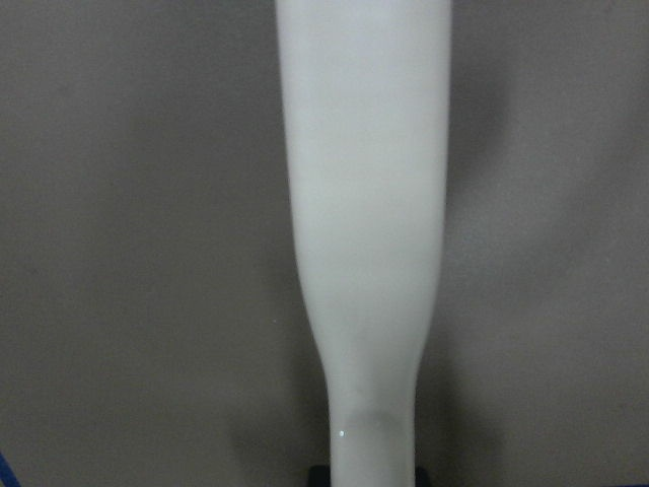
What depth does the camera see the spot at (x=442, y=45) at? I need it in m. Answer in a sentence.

Seen from the camera, the spot at (x=442, y=45) lies at a depth of 0.110 metres.

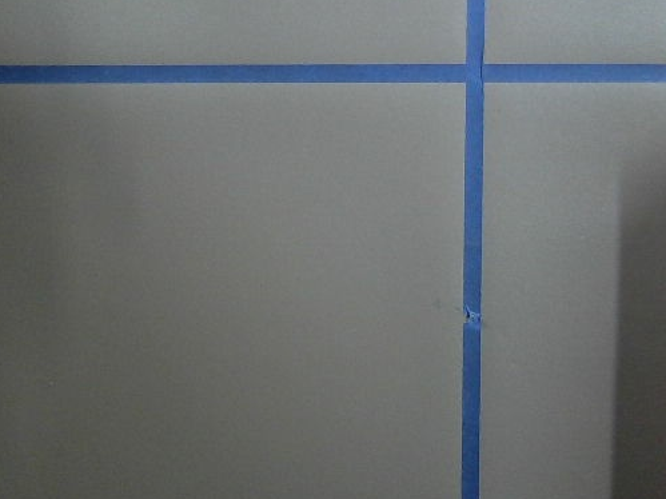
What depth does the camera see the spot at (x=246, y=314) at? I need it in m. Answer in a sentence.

Seen from the camera, the spot at (x=246, y=314) lies at a depth of 0.351 metres.

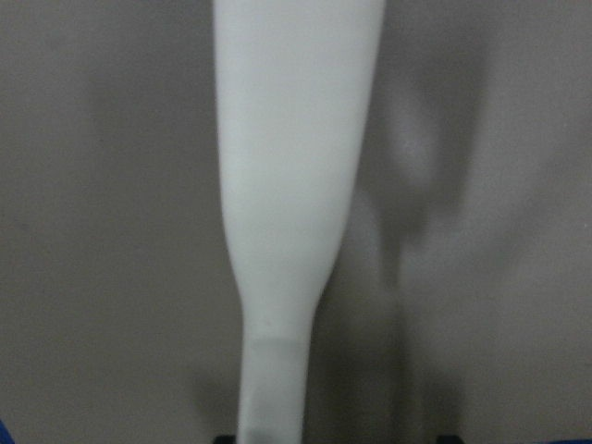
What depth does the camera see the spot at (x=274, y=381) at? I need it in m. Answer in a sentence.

Seen from the camera, the spot at (x=274, y=381) lies at a depth of 0.185 metres.

